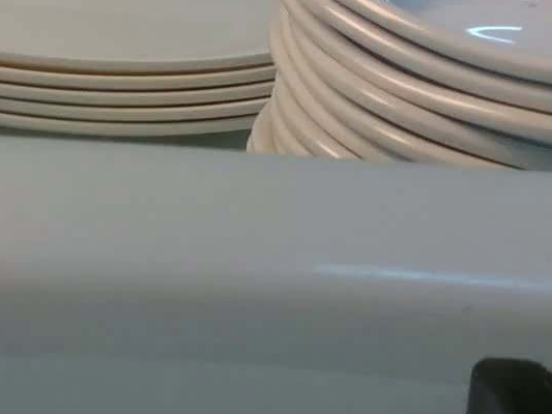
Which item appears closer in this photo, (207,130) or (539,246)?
(539,246)

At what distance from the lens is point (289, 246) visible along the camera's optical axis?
0.13 m

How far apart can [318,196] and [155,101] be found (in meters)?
0.23

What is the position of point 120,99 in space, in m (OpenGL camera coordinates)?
(-0.061, 0.042, -0.361)

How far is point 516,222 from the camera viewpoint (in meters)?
0.14

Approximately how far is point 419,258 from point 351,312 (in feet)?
0.04

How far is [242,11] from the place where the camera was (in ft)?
1.38

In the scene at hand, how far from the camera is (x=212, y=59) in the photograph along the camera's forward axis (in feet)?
1.18

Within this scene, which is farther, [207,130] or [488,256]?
[207,130]

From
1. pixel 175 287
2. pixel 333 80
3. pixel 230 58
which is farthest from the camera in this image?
pixel 230 58

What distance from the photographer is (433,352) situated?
137mm

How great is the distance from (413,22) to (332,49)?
0.02m

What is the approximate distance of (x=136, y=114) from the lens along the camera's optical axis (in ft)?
1.20

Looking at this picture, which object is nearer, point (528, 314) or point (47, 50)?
point (528, 314)

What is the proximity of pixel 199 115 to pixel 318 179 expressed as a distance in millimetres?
234

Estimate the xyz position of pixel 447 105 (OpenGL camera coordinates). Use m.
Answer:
(0.035, 0.021, -0.197)

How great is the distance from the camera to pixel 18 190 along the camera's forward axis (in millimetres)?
131

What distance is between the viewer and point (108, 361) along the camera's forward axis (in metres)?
0.14

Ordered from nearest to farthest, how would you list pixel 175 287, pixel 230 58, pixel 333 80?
pixel 175 287
pixel 333 80
pixel 230 58

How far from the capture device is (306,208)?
13.7 cm

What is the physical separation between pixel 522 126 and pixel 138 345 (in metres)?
0.10

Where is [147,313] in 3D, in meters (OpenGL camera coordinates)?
(-0.018, -0.015, -0.129)
